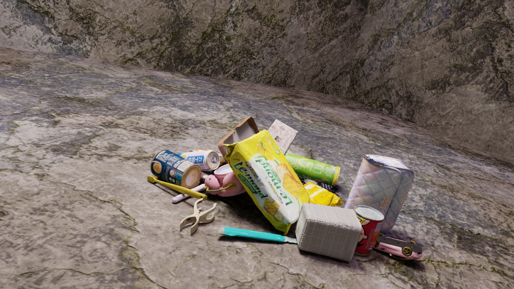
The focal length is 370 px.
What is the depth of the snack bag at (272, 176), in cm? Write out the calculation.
Edge pixels: (226, 144), (286, 234)
Actual span ≈ 25.8 cm
Span in pixels = √((286 − 226)² + (234 − 144)²) = 108 px
Distance = focal length × actual span ÷ span in pixels = 370 × 25.8 ÷ 108 = 88.4 cm
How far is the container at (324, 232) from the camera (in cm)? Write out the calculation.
Edge pixels: (296, 222), (358, 238)
Actual span ≈ 13.7 cm
Span in pixels = √((358 − 296)² + (238 − 222)²) = 64 px
Distance = focal length × actual span ÷ span in pixels = 370 × 13.7 ÷ 64 = 79.2 cm
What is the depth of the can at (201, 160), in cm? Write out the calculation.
Edge pixels: (181, 156), (217, 152)
Actual span ≈ 9.9 cm
Span in pixels = √((217 − 181)² + (156 − 152)²) = 36 px
Distance = focal length × actual span ÷ span in pixels = 370 × 9.9 ÷ 36 = 101.8 cm
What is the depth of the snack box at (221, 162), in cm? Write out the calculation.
Edge pixels: (195, 149), (205, 177)
Actual span ≈ 8.8 cm
Span in pixels = √((205 − 195)² + (177 − 149)²) = 30 px
Distance = focal length × actual span ÷ span in pixels = 370 × 8.8 ÷ 30 = 108.5 cm
